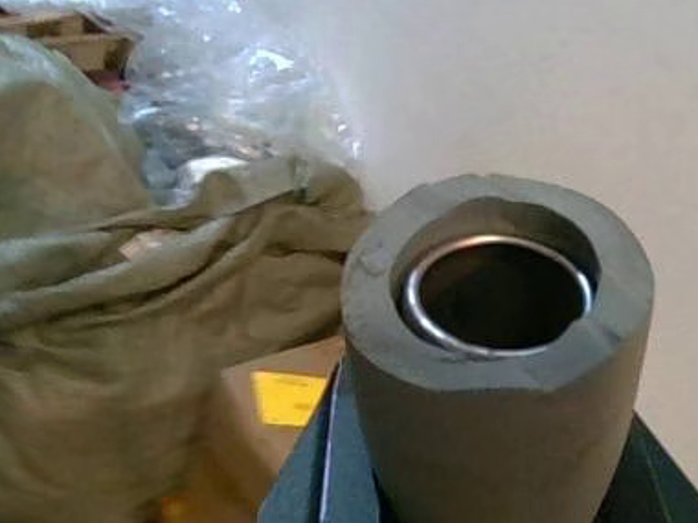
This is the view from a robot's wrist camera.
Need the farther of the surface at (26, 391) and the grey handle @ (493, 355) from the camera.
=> the surface at (26, 391)
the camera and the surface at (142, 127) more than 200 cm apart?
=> No.
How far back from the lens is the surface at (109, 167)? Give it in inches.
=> Depth: 32.3 in.
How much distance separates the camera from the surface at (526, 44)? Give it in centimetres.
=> I'd estimate 78.4 cm.
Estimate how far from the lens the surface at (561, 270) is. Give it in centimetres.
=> That's 6.8 cm.
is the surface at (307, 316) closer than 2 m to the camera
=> Yes.
